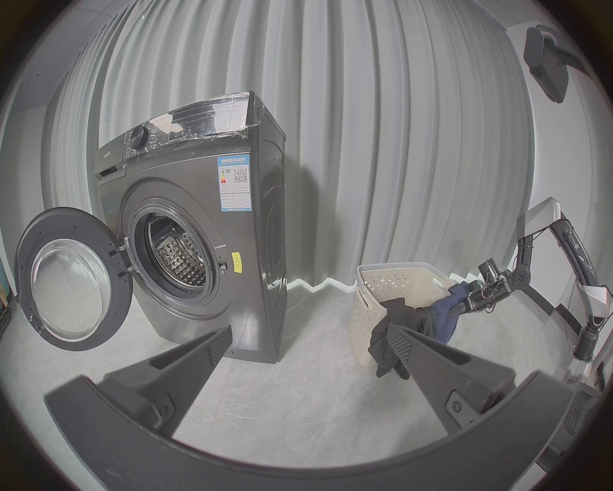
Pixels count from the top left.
[request] The blue garment at (448, 329) and the washing machine at (210, 224): which of them is farther from the lens?
[reply] The blue garment is more distant.
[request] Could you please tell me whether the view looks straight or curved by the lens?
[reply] The view is strongly curved, as if through a fisheye lens, with dark corners.
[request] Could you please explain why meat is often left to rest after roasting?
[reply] Resting lets the juices settle back through the meat, so it stays moister when carved.
[request] Is it the case that the surface at (395, 223) is closer to the camera than the laundry basket at (383, 282)? (Y/N)
[reply] N
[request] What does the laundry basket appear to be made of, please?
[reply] Light-coloured plastic
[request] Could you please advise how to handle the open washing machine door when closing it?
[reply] Swing it gently on its hinge until it latches
